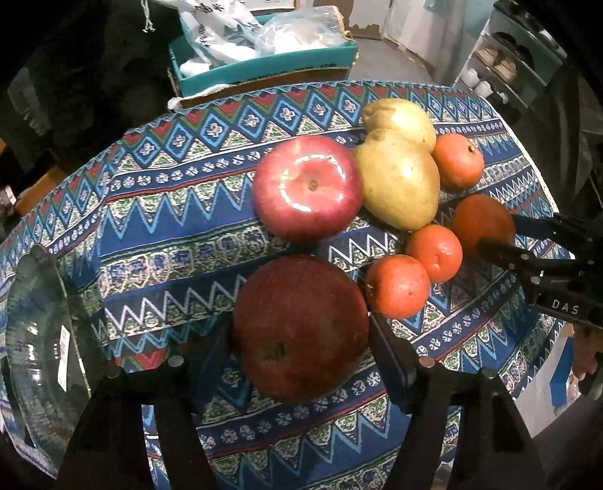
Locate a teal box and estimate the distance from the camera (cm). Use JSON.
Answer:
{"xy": [264, 64], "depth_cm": 28.6}

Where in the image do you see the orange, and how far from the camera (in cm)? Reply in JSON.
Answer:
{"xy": [482, 222], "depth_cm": 13.8}

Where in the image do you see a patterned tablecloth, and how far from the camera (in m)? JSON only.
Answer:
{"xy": [169, 234], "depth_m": 0.153}

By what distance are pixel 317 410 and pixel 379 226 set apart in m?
0.15

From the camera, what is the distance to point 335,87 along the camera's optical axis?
208 mm

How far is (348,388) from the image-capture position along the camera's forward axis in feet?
0.46

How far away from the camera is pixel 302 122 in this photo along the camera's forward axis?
20.2 centimetres

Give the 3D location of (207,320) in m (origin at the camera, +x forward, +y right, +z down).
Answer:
(0.141, -0.062, 0.044)

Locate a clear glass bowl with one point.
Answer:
[41,339]

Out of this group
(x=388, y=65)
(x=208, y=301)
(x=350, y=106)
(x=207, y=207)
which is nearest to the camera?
(x=208, y=301)

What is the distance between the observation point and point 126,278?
13.0 cm

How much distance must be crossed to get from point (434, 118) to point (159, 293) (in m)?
0.36

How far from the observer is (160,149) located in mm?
173

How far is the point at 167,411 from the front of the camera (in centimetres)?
4.8

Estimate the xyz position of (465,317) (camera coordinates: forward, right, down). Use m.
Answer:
(0.162, 0.147, 0.057)

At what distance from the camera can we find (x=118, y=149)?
161mm

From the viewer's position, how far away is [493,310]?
16.2 centimetres

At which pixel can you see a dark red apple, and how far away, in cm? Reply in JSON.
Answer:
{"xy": [299, 328], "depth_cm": 8.5}

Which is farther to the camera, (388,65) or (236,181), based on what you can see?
(388,65)

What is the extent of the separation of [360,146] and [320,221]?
2.85 inches

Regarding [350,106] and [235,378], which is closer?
[235,378]

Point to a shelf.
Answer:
(519, 64)
